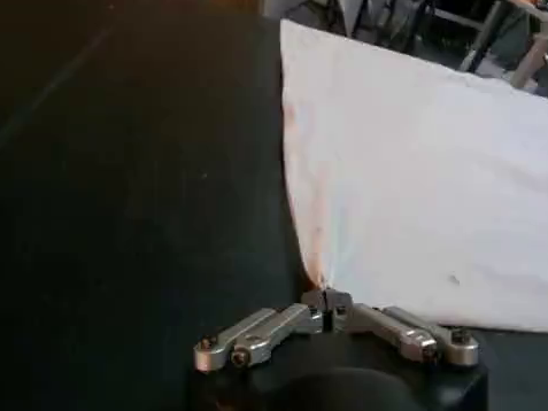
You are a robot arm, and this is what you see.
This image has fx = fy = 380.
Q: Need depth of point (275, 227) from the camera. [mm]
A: Its depth is about 271 mm.
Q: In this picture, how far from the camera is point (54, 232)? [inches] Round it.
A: I'd estimate 9 in.
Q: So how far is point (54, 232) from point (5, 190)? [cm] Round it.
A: It comes to 5 cm.
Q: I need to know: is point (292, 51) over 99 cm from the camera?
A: No.
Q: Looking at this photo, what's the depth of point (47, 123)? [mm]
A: About 297 mm.
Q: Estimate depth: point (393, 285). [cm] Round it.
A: 25 cm, roughly.
